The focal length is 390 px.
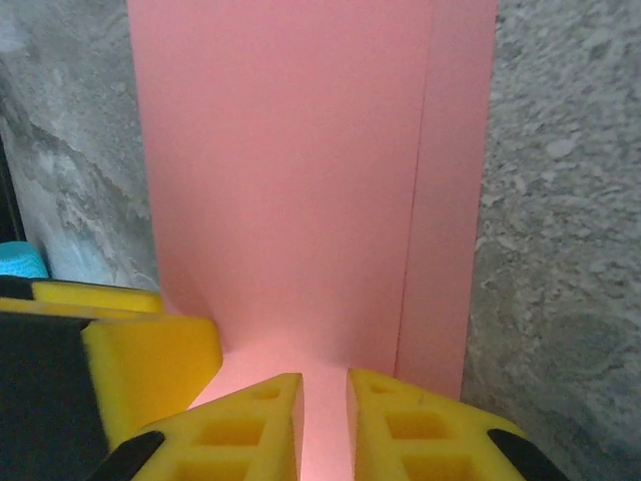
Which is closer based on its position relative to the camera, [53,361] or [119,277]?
[53,361]

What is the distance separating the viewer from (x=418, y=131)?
0.248ft

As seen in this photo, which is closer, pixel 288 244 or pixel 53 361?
pixel 53 361

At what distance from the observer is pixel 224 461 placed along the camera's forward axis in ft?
0.191

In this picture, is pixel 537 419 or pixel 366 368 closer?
pixel 537 419

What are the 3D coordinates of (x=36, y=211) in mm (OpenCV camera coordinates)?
(-245, -25, 332)

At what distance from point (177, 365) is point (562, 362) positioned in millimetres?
89

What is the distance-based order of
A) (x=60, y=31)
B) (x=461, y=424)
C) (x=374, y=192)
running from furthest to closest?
(x=60, y=31) → (x=374, y=192) → (x=461, y=424)

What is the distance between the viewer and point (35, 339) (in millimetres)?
80

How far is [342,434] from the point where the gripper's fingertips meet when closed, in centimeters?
2.5

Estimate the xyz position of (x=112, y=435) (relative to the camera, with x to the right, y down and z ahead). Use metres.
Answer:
(-0.045, 0.042, 0.084)

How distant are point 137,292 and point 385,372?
0.104m

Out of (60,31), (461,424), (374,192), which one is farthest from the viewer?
(60,31)

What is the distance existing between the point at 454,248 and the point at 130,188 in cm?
15.5

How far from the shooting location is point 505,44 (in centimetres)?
6.2

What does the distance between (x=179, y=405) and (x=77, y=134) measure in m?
0.179

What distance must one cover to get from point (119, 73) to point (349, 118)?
12.3 cm

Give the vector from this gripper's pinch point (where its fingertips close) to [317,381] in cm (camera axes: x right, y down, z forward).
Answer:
(-0.2, 0.4, 1.6)

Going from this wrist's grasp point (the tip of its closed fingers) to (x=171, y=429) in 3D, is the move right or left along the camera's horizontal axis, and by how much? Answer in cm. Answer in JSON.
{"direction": "left", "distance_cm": 2.6}

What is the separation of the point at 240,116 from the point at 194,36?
32mm

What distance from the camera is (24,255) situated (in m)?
0.329

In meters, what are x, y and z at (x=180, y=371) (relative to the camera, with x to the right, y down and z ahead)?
(-0.038, 0.035, 0.104)

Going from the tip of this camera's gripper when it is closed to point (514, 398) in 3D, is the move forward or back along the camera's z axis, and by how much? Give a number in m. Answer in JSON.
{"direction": "back", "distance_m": 0.018}

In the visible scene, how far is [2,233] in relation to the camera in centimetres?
37.3

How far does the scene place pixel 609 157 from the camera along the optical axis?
0.184 ft

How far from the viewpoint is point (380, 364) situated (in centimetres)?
9.5

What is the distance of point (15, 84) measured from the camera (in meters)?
0.279
